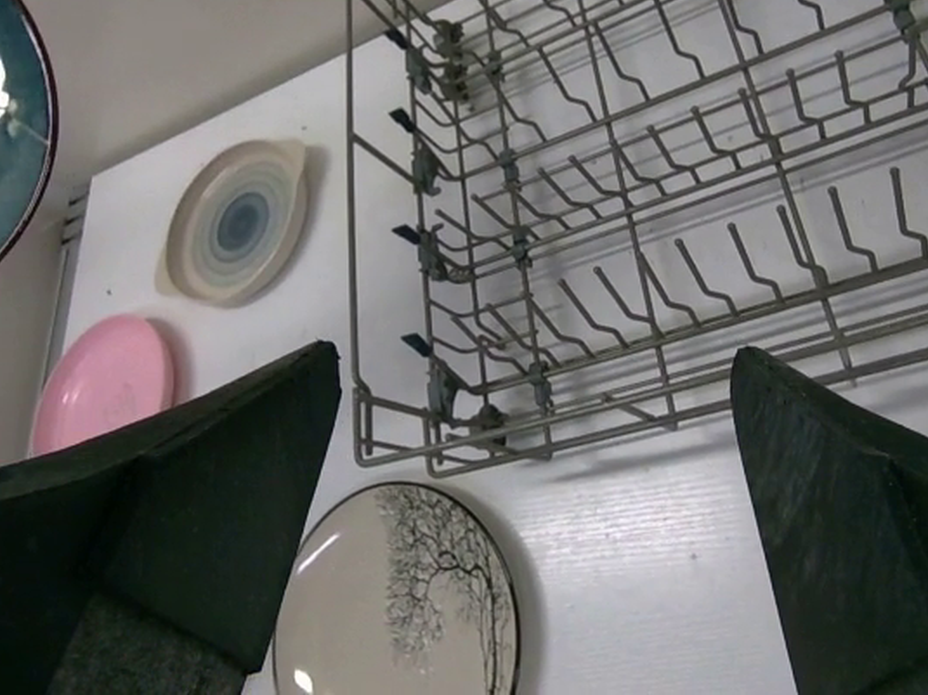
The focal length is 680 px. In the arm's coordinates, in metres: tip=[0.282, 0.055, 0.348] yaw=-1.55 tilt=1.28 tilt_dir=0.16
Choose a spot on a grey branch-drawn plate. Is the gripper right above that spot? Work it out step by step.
Grey branch-drawn plate: pixel (398, 607)
Going straight down, the gripper lands at: (779, 481)
Error right in the picture: about -0.287 m
Error up in the picture: about -0.082 m
Picture right, in the arm's axes = (cos(yaw), sin(yaw)) = (cos(-1.55), sin(-1.55)) = (0.021, -1.000)
Picture up, in the arm's axes = (-sin(yaw), cos(yaw)) = (1.000, 0.021)
Move = error right * picture right + error up * picture up = -0.287 * (0.021, -1.000) + (-0.082) * (1.000, 0.021) = (-0.088, 0.285) m
Target = tip + move = (0.282, 0.055) + (-0.088, 0.285) = (0.194, 0.340) m
Length of the move = sqrt((-0.088)^2 + 0.285^2) = 0.298 m
Lined up (within 0.02 m)? 0.298 >= 0.02, so no
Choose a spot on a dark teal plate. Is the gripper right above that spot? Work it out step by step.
Dark teal plate: pixel (19, 78)
Going straight down, the gripper lands at: (779, 481)
Error right in the picture: about -0.274 m
Error up in the picture: about 0.164 m
Picture right, in the arm's axes = (cos(yaw), sin(yaw)) = (cos(-1.55), sin(-1.55)) = (0.021, -1.000)
Picture up, in the arm's axes = (-sin(yaw), cos(yaw)) = (1.000, 0.021)
Move = error right * picture right + error up * picture up = -0.274 * (0.021, -1.000) + 0.164 * (1.000, 0.021) = (0.158, 0.277) m
Target = tip + move = (0.282, 0.055) + (0.158, 0.277) = (0.440, 0.332) m
Length of the move = sqrt(0.158^2 + 0.277^2) = 0.319 m
Lined up (within 0.02 m)? 0.319 >= 0.02, so no
